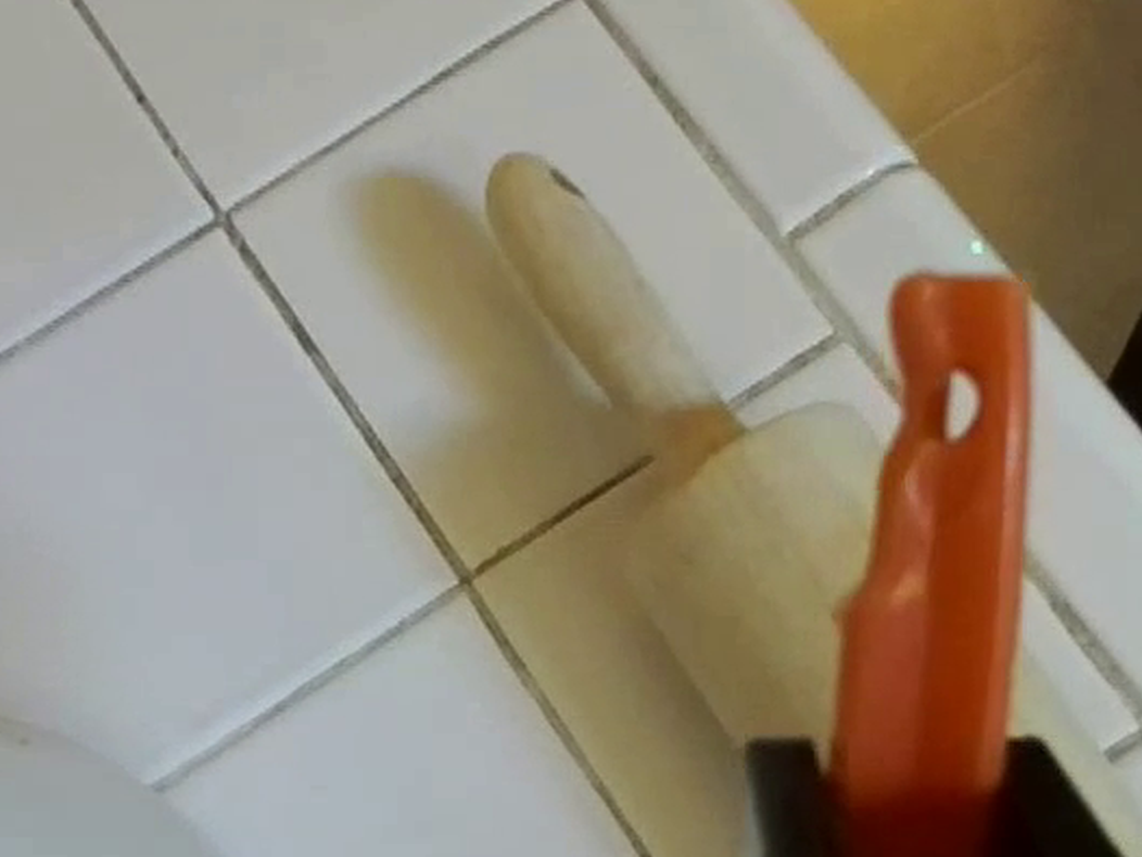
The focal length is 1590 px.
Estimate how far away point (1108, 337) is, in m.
1.44
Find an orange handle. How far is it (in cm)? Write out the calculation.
Location: (928, 643)
Endpoints: (840, 648), (1011, 666)
Span in the image = sqrt((1011 - 840)^2 + (666 - 648)^2) = 172 px
Physical span: about 1.7 cm
Depth = focal length * physical span / span in the image = 1590 * 1.7 / 172 = 15.7 cm
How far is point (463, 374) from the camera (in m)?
0.37
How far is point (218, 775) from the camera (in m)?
0.35
